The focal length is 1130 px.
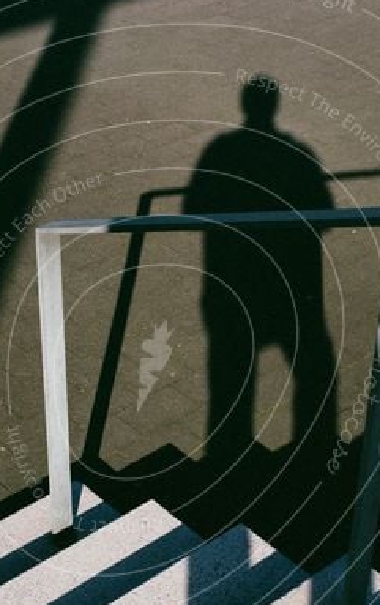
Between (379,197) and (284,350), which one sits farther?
(379,197)

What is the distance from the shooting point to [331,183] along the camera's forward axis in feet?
24.5

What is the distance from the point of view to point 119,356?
18.8 ft

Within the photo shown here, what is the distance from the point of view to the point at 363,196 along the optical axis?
732 cm

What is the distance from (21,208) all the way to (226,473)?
2.70 meters

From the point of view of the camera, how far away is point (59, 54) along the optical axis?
9324mm

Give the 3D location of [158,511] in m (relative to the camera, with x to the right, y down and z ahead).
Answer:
(-0.12, 0.79, 4.22)

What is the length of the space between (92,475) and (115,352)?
35.3 inches

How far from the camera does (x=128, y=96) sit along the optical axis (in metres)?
8.63

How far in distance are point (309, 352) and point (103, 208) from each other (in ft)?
6.36

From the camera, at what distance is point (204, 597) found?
11.9 feet

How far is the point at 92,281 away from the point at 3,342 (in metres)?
0.74

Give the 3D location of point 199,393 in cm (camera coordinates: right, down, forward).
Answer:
(5, 44, 548)

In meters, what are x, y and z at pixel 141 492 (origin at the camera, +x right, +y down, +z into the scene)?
(-0.21, 0.84, 4.94)

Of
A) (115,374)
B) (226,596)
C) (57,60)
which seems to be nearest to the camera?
(226,596)

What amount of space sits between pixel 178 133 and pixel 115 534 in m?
4.43

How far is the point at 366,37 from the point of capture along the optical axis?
9683mm

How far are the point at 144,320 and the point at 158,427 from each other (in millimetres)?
868

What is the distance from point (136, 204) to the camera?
7.15m

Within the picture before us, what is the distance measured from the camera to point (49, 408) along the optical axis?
154 inches

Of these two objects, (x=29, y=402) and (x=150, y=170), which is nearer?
(x=29, y=402)

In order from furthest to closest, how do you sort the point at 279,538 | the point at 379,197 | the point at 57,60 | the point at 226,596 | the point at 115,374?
the point at 57,60 > the point at 379,197 > the point at 115,374 > the point at 279,538 > the point at 226,596

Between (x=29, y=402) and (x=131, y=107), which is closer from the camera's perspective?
(x=29, y=402)
